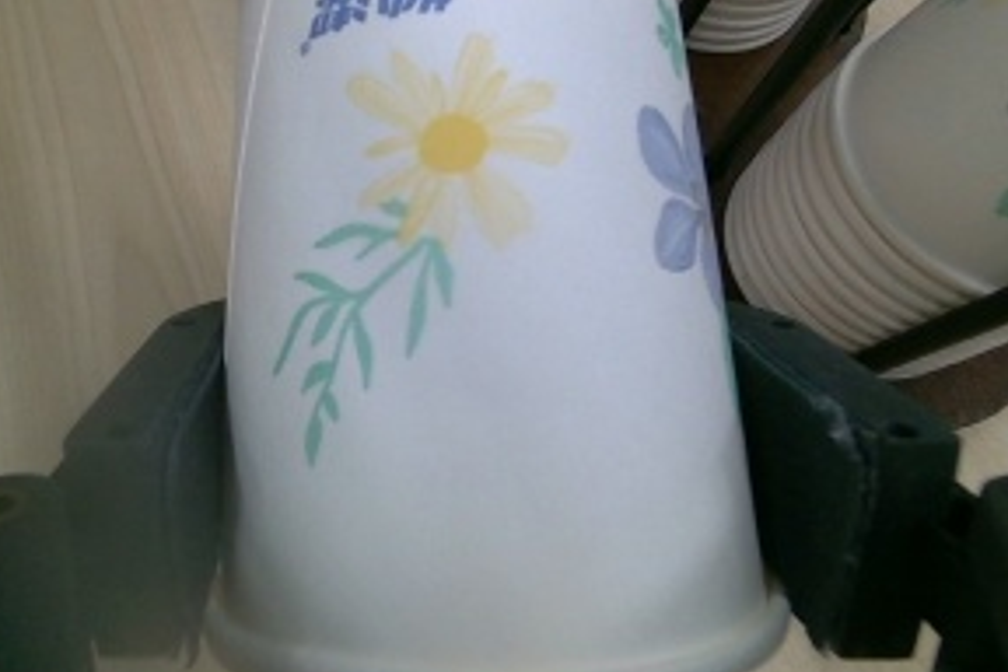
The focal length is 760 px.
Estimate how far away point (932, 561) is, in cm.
6.1
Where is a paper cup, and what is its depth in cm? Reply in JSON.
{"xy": [495, 558], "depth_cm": 5.4}
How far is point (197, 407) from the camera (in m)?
0.065
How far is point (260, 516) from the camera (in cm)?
6.1
